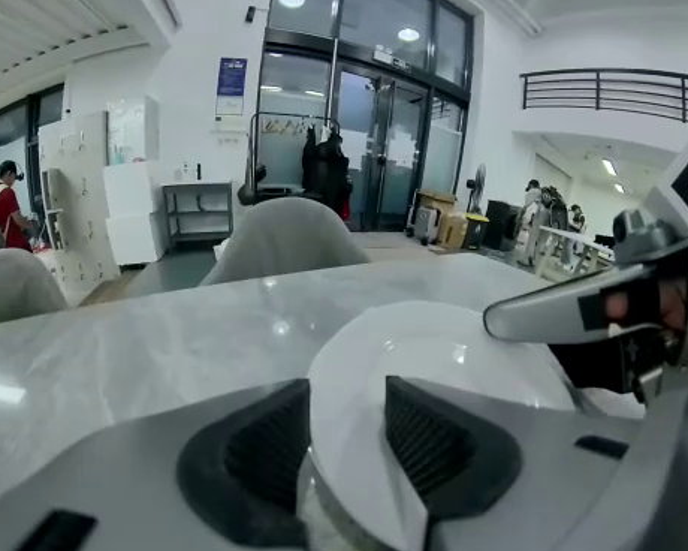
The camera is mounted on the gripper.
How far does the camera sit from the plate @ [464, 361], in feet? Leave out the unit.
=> 0.5
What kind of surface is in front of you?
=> A glossy, marble-look tabletop
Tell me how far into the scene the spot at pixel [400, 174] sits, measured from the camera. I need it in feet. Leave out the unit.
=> 11.1
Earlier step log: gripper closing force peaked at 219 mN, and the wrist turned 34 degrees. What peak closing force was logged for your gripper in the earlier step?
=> The peak closing force was 219 mN.
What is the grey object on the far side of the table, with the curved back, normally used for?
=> Sitting on
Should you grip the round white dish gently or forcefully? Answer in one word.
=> Gently
